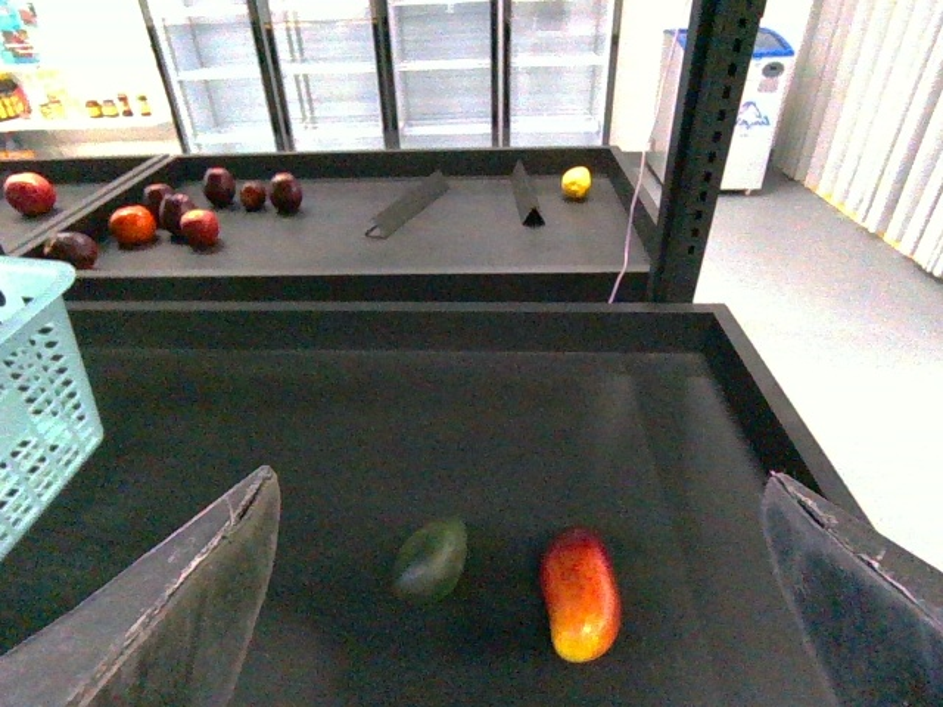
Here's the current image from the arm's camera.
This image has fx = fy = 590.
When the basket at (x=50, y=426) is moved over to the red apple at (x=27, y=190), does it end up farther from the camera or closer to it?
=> farther
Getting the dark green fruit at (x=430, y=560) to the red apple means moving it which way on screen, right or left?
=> left
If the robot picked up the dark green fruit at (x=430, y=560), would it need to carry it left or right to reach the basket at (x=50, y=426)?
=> left
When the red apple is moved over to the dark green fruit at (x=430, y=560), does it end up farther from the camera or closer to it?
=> closer
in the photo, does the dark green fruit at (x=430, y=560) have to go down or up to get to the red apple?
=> up
